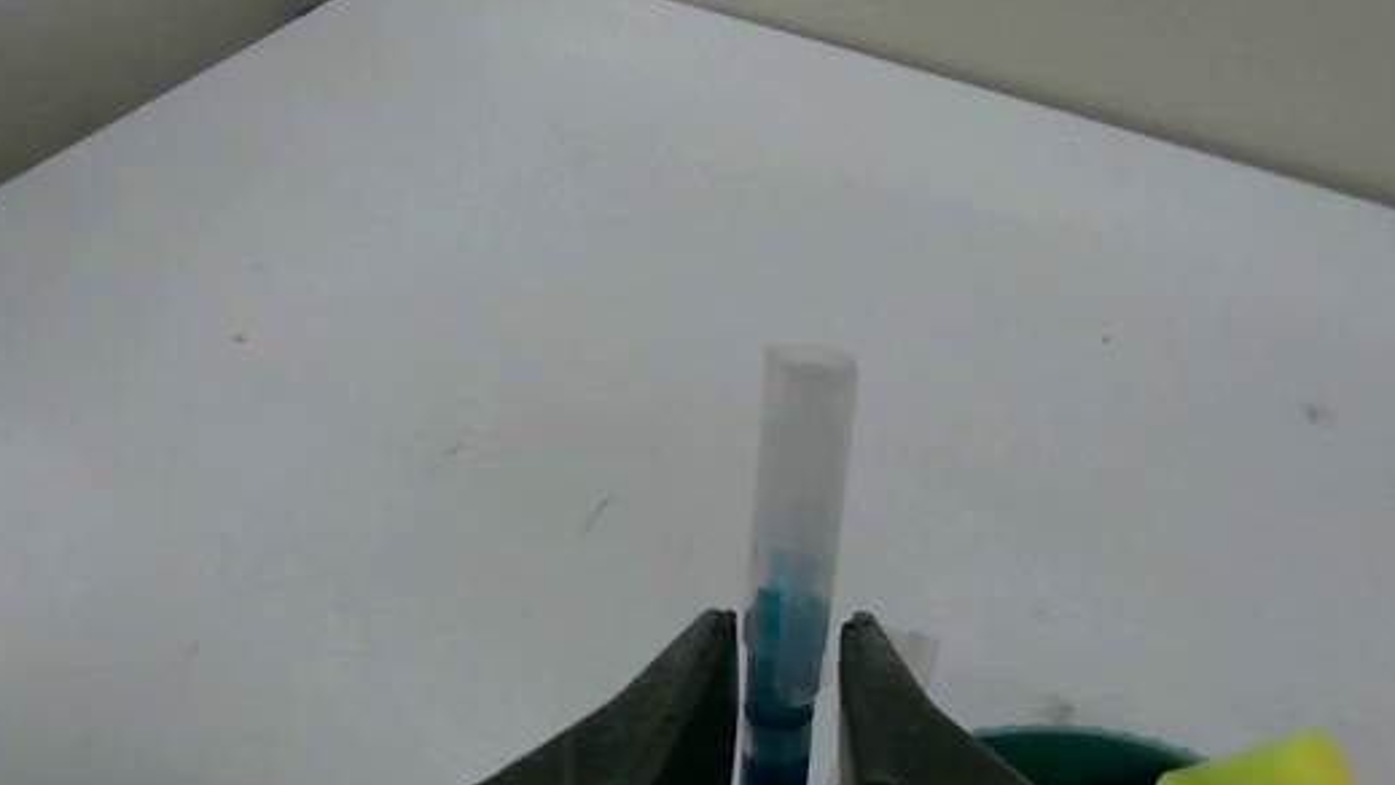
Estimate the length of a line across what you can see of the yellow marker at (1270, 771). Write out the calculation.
True span ~ 3.0 cm
Edges: (1175, 771), (1345, 771)
Span in the image = 1345 - 1175 = 170 px
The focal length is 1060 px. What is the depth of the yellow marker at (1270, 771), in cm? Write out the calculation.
Depth = focal length * true span / span in the image = 1060 * 3.0 / 170 = 18.7 cm
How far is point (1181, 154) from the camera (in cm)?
49.7
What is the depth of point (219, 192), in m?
0.489
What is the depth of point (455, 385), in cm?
40.6
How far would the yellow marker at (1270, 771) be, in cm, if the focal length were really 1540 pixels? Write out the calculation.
Depth = focal length * true span / span in the image = 1540 * 3.0 / 170 = 27.2 cm
